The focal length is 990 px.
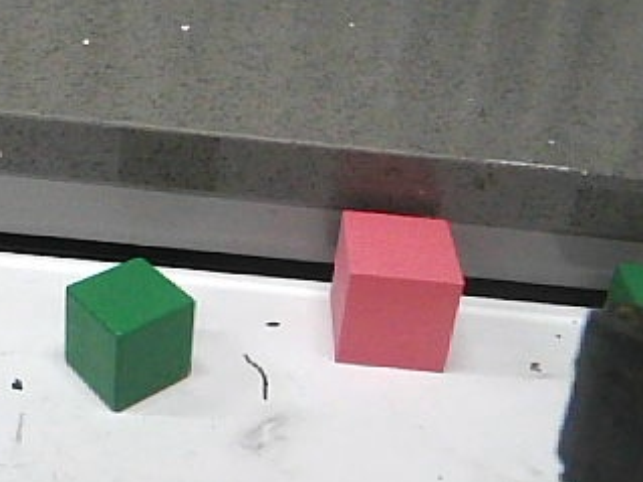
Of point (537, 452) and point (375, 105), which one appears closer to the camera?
point (537, 452)

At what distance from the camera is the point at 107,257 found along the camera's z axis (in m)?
0.598

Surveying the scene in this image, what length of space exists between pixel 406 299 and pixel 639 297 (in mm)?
128

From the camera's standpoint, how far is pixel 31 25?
643mm

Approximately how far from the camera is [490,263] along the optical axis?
60.8 cm

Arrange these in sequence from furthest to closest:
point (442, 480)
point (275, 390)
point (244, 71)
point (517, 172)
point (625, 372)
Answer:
point (244, 71)
point (517, 172)
point (275, 390)
point (442, 480)
point (625, 372)

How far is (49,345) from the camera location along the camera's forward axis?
0.526 meters

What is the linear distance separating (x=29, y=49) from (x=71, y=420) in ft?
0.823

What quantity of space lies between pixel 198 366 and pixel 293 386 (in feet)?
0.167

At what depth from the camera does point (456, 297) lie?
1.722 ft

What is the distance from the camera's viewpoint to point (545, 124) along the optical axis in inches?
24.16

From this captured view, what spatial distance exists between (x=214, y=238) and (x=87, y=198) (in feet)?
0.261

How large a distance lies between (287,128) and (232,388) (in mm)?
150

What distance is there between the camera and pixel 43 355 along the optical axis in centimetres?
51.8

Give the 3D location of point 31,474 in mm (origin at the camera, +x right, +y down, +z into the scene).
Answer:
(-132, 106, 455)

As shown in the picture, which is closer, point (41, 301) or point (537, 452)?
point (537, 452)

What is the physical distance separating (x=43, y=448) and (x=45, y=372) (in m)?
0.052

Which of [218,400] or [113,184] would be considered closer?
[218,400]

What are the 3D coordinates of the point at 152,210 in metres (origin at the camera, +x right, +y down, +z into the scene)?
(-0.100, -0.017, 0.581)

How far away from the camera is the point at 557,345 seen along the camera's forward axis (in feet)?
1.932

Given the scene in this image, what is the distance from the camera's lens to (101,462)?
18.39 inches

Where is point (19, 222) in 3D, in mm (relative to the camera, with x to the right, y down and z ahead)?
(-182, -10, 585)

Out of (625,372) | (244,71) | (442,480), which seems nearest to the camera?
(625,372)
